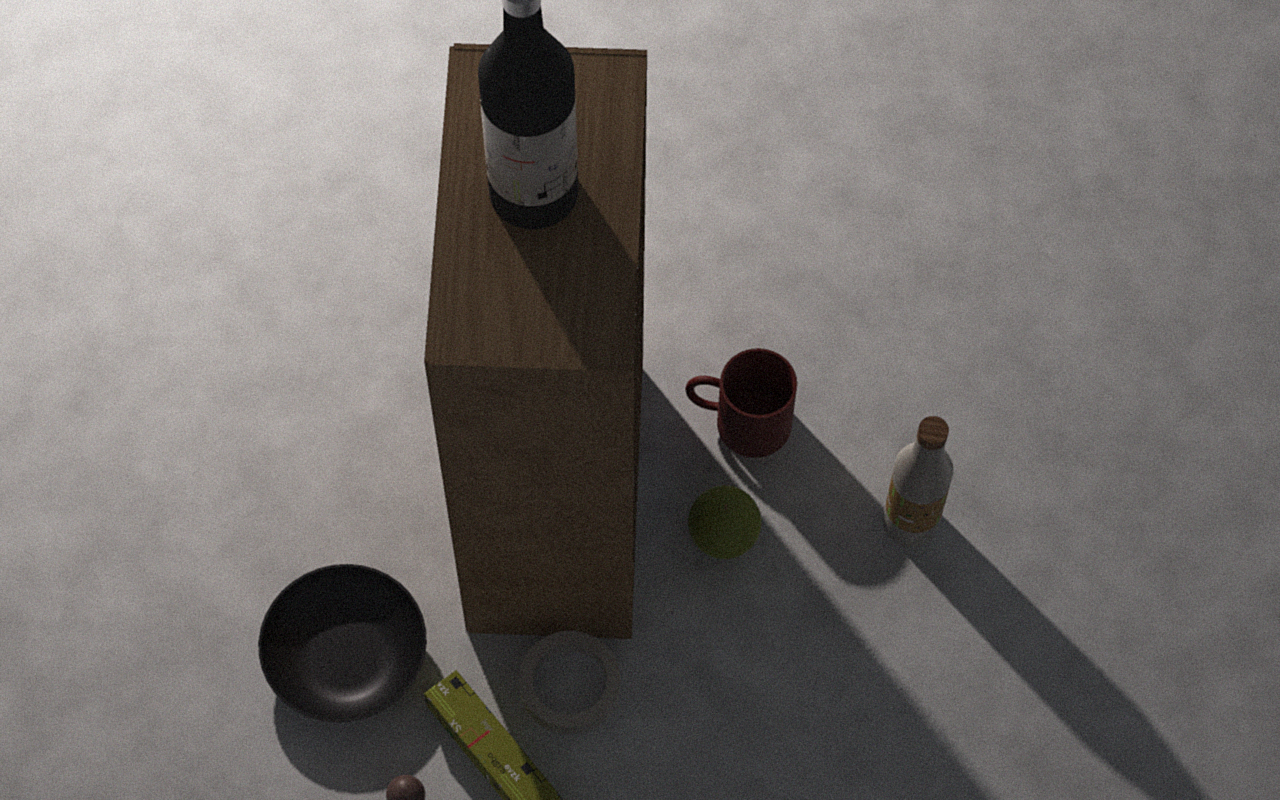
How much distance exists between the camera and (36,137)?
2.991 metres

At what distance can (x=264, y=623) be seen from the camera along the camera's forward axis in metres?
2.701

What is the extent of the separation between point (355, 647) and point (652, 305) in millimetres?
505

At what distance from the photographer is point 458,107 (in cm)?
227.4

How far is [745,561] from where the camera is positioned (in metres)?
2.772

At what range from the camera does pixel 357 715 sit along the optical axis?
2.668 metres

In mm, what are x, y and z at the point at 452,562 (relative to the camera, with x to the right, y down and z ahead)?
(-197, 171, 2770)

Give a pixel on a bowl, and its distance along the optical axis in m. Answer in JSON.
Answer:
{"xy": [342, 643], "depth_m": 2.727}

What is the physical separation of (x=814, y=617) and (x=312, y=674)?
0.522 m

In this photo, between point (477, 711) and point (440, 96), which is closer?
point (477, 711)

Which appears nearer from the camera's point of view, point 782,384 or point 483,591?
point 483,591

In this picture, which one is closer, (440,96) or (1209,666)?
(1209,666)

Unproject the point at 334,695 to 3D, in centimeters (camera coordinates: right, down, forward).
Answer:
(-31.3, 30.3, 270.2)

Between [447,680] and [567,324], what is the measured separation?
0.612 meters

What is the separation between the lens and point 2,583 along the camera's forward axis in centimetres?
275.8

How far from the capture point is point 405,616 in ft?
8.934

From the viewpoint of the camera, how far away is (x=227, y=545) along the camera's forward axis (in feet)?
9.112

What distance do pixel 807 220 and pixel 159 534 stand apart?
79.1cm
